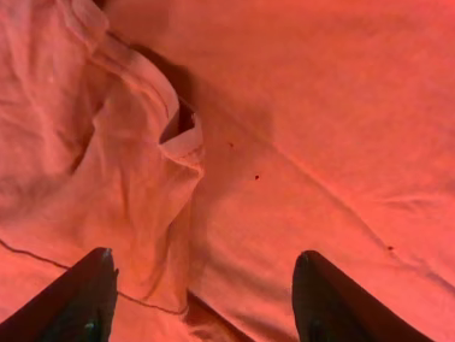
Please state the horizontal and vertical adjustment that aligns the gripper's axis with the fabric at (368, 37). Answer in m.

Right by 0.070 m, up by 0.036 m

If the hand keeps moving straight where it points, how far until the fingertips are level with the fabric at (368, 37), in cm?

Approximately 9.6 cm

